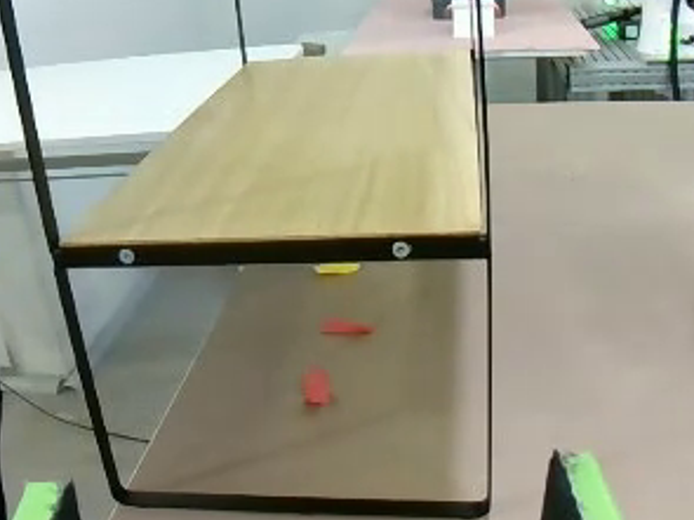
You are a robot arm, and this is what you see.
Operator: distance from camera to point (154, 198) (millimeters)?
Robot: 427
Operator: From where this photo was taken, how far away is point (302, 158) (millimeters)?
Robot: 464
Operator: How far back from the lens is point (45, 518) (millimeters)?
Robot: 125
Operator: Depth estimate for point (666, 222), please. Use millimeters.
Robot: 726
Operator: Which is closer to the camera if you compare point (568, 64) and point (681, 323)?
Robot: point (681, 323)
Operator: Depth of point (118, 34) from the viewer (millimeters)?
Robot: 2593
